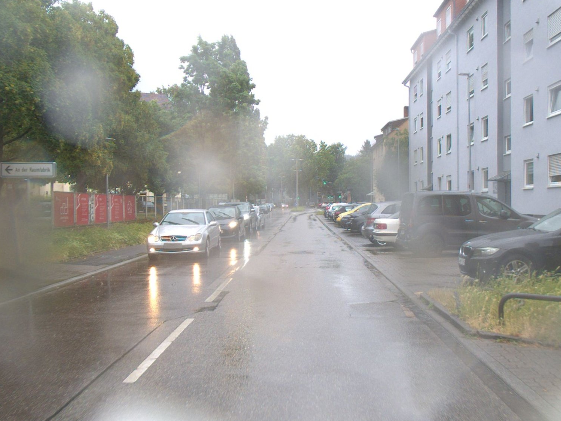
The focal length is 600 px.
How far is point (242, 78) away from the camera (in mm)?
38106

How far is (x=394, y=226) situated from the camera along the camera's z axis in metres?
19.3

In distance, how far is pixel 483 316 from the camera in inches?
284

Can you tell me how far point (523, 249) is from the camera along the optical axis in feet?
33.7

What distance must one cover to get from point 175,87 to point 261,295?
99.2 feet

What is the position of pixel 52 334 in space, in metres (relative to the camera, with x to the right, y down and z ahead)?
(-6.31, 3.27, 16.84)

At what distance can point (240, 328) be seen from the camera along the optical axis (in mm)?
7212

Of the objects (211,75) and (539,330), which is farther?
(211,75)

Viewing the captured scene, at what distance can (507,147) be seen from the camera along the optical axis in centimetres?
3119

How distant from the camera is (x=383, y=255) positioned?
16085mm

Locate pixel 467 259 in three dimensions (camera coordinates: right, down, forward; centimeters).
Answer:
(343, 86, 1101)

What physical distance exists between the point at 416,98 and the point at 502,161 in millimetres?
23751

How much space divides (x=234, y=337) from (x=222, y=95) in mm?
31077

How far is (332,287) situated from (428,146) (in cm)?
4067

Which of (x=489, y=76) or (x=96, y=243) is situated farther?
(x=489, y=76)

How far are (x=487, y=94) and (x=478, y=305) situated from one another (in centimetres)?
2799

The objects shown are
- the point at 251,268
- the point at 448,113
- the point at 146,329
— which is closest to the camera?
the point at 146,329

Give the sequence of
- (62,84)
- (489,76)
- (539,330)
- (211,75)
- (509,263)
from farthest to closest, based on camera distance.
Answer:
1. (211,75)
2. (489,76)
3. (62,84)
4. (509,263)
5. (539,330)

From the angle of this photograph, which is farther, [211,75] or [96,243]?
[211,75]

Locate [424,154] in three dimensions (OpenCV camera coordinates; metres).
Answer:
(12.05, -4.47, 50.39)

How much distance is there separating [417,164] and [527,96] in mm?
26239

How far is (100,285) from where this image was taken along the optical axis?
17.2 meters

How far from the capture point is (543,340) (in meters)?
6.30
